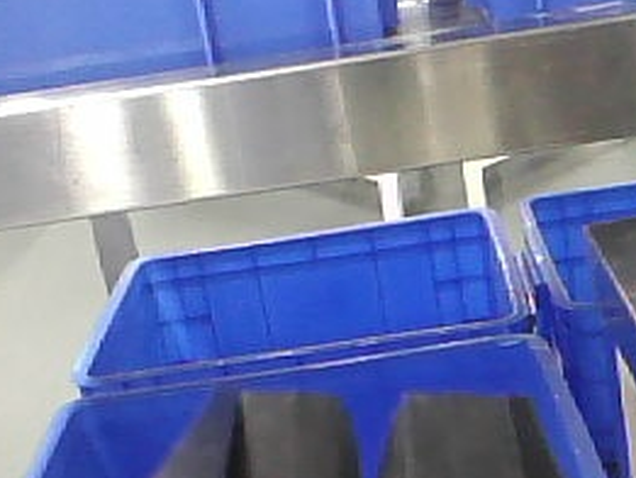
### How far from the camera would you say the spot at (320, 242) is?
about 134.8 centimetres

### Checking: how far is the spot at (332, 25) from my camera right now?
about 60.4 centimetres

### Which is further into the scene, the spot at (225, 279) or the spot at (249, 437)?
the spot at (225, 279)

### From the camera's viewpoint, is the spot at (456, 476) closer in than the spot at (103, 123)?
yes

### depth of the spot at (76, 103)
about 57.2 centimetres

